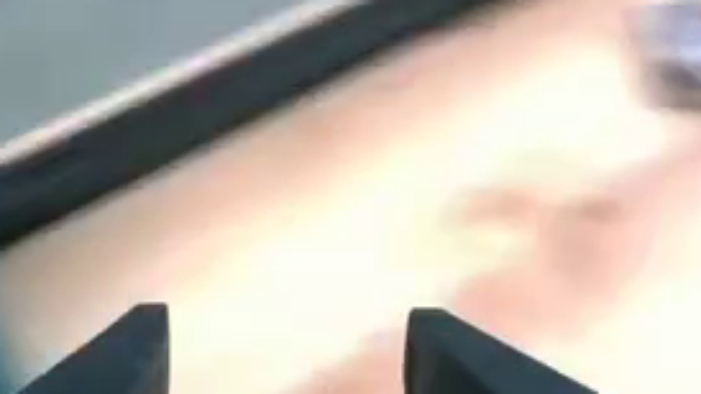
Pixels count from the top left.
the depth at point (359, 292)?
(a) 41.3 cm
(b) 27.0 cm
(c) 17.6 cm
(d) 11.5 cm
(b) 27.0 cm

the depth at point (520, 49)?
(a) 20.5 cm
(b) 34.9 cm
(b) 34.9 cm

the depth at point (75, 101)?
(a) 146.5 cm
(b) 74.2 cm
(a) 146.5 cm

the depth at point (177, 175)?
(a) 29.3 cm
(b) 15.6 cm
(a) 29.3 cm

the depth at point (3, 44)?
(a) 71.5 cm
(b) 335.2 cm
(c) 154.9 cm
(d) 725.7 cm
(c) 154.9 cm

